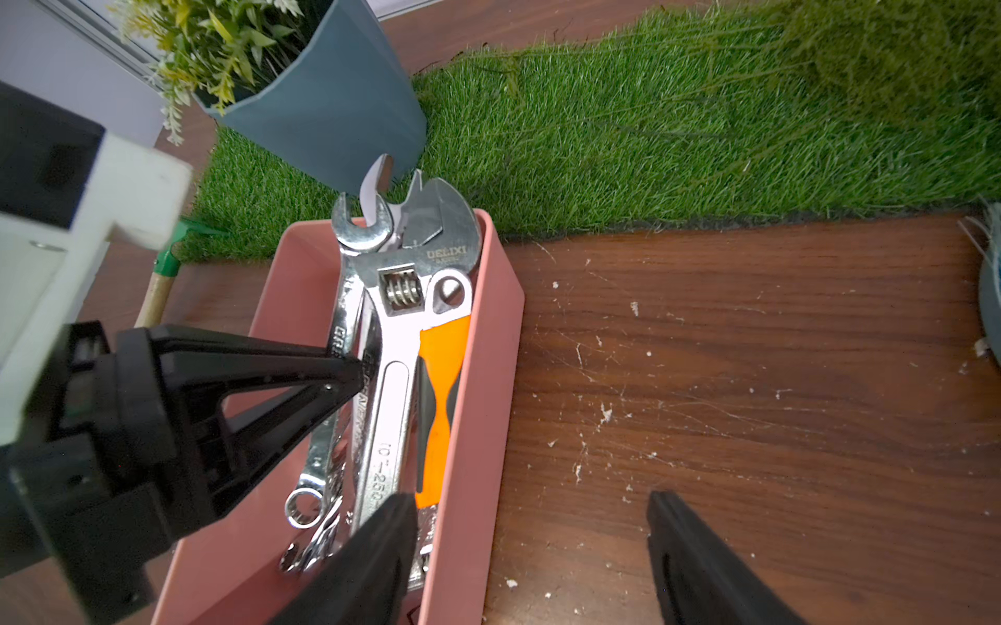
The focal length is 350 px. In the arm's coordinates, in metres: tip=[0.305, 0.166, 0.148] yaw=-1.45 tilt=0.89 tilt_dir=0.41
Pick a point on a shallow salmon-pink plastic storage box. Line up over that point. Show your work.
Shallow salmon-pink plastic storage box: pixel (477, 379)
Where the gripper would land: (584, 486)
Offset right in the picture ≈ -0.041 m
Offset up in the picture ≈ 0.049 m
Picture right, in the arm's axes = (cos(yaw), sin(yaw)) = (cos(-1.45), sin(-1.45)) = (0.121, -0.993)
Picture up, in the arm's axes = (-sin(yaw), cos(yaw)) = (0.993, 0.121)
Move = offset right × picture right + offset up × picture up = -0.041 × (0.121, -0.993) + 0.049 × (0.993, 0.121) = (0.044, 0.047) m
New position = tip + move = (0.305, 0.166) + (0.044, 0.047) = (0.349, 0.213) m
Length of the move = √(0.044² + 0.047²) = 0.064 m
Lined up before moving (within 0.02 m)? 0.064 ≥ 0.02, so no
